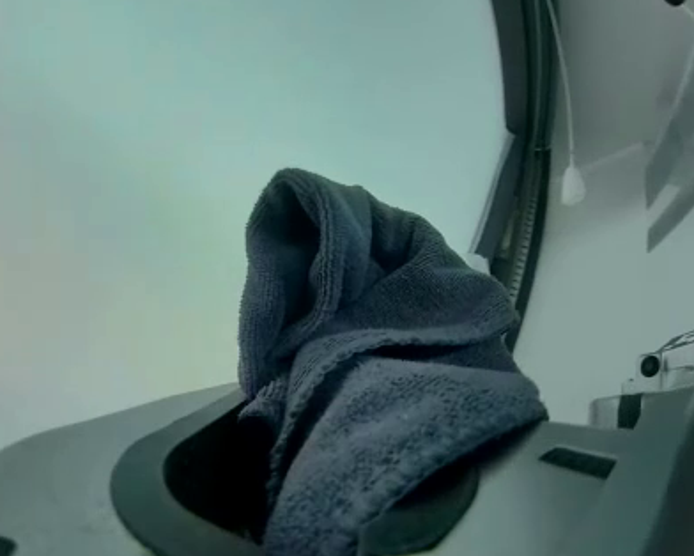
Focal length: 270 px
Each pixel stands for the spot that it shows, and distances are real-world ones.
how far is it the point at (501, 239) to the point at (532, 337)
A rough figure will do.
21 centimetres
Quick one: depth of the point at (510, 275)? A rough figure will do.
52 centimetres
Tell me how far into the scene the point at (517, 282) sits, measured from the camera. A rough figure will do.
52 centimetres
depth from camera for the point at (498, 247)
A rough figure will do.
56 centimetres
